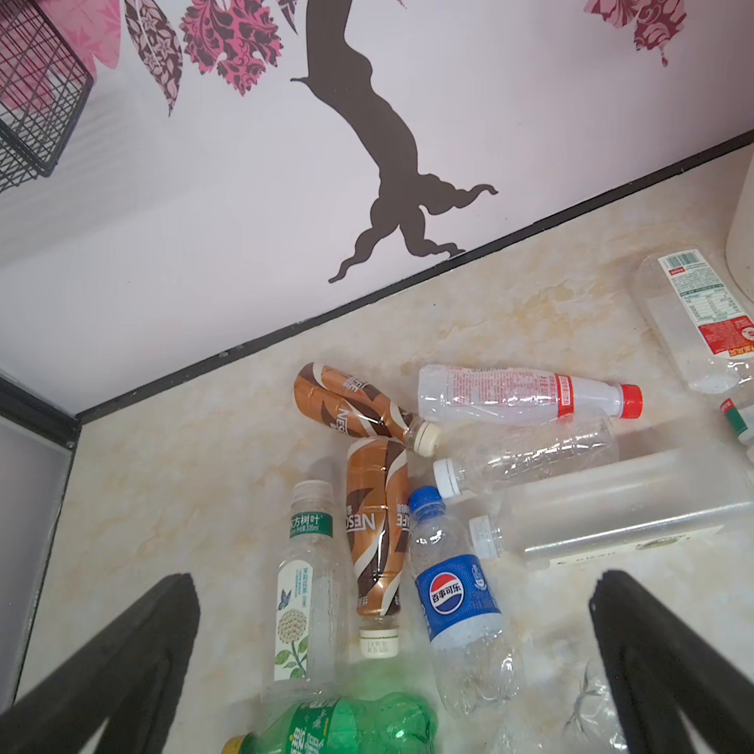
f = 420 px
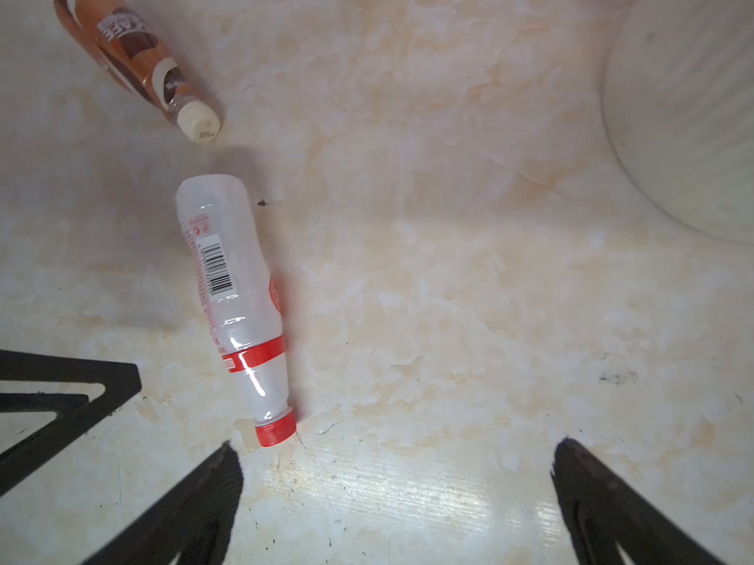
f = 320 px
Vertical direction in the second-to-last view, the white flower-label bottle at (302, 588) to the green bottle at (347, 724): down.
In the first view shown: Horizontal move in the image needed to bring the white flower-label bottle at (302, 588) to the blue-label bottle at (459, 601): right.
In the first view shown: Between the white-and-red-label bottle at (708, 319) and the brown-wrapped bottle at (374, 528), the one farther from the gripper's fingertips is the white-and-red-label bottle.
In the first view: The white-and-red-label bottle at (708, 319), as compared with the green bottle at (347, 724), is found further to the right in the image.
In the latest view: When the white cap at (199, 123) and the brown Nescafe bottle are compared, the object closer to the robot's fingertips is the white cap.
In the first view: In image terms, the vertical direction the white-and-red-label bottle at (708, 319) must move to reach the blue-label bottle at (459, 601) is down.
